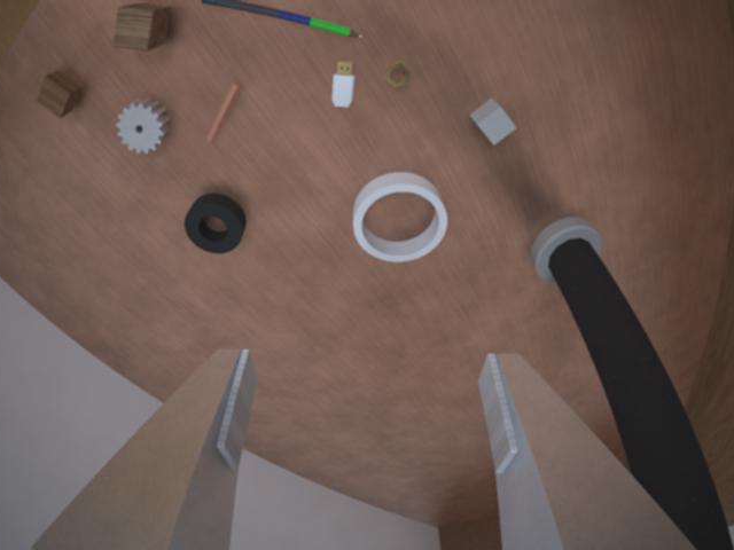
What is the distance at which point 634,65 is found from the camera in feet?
0.920

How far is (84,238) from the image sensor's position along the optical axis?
39.9cm

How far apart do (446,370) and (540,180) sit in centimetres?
33.5

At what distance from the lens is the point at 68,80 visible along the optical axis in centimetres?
26.8

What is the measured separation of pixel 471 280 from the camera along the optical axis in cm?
46.3

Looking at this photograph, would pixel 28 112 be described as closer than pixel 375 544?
Yes

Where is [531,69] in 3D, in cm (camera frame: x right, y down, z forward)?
(14.5, -18.4, 29.5)

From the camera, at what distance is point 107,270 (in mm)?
435

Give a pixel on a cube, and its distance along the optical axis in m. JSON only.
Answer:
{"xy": [141, 26], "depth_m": 0.228}

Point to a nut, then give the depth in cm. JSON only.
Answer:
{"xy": [400, 80], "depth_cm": 29.9}

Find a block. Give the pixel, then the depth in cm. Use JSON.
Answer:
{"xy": [493, 120], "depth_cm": 30.5}

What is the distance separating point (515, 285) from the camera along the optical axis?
0.472 m

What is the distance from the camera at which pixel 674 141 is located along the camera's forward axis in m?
0.330

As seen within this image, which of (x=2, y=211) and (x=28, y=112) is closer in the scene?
(x=28, y=112)

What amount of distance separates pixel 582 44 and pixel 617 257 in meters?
0.287

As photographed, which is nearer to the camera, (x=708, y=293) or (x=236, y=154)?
(x=236, y=154)

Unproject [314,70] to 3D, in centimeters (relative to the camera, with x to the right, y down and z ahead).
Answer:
(-4.5, -17.2, 29.8)

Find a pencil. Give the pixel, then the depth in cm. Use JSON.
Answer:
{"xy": [283, 16], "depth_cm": 25.9}

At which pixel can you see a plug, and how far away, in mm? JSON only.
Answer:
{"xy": [343, 85], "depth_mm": 301}

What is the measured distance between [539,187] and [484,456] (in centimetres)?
72.9

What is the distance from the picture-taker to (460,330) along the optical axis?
20.68 inches

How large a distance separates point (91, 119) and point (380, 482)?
100.8cm
